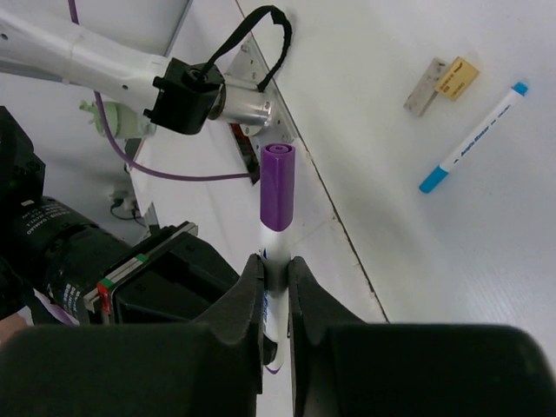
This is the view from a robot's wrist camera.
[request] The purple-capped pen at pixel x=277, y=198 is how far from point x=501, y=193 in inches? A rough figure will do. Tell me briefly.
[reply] Straight line: 11 in.
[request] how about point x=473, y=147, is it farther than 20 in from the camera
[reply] No
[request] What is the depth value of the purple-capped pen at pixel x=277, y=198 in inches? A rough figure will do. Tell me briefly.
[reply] About 5 in.
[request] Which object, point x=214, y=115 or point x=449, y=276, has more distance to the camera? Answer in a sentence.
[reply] Point x=214, y=115 is the more distant one.
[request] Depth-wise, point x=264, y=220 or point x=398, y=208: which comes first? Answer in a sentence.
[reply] Point x=264, y=220 is nearer the lens.
